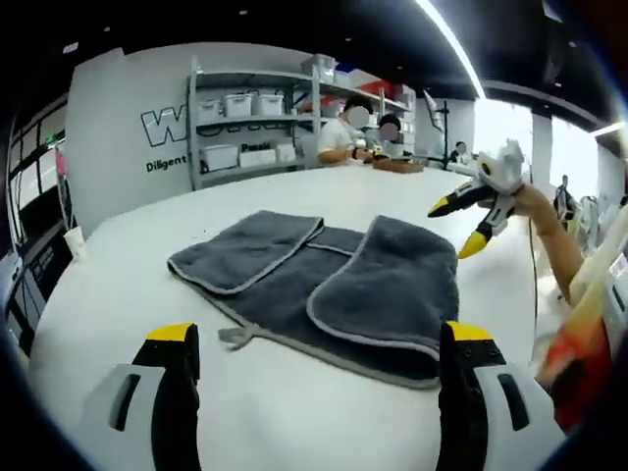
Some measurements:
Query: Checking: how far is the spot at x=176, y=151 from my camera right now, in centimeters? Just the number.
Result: 192.8
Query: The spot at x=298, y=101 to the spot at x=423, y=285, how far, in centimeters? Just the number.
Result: 331.0
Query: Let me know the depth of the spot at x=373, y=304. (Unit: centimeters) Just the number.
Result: 21.7
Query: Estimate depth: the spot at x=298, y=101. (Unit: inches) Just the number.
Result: 107.4
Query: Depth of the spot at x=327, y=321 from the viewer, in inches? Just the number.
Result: 7.7
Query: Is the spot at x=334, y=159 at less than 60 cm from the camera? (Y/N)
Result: N
